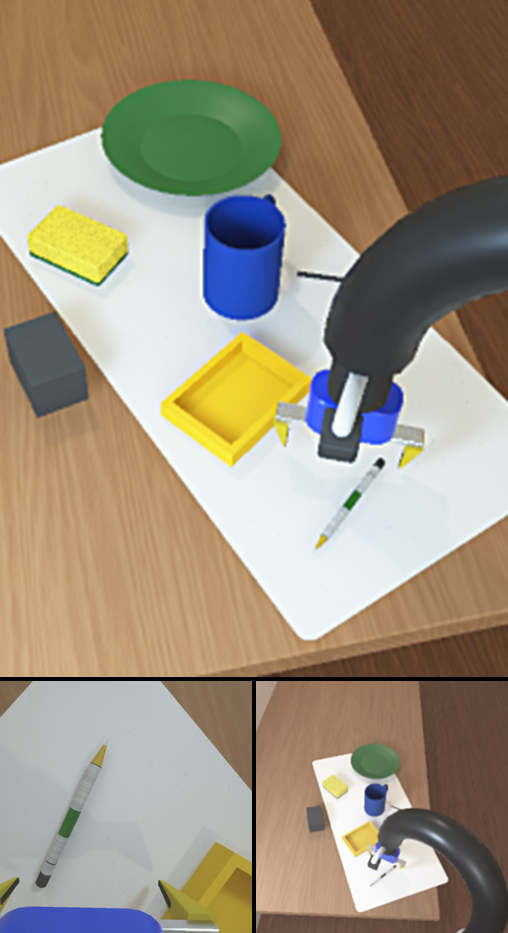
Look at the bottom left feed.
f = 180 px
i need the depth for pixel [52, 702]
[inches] 4.6
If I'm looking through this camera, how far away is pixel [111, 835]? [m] 0.136
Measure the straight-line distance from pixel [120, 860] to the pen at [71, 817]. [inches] 2.0
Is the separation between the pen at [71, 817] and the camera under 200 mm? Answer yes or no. yes
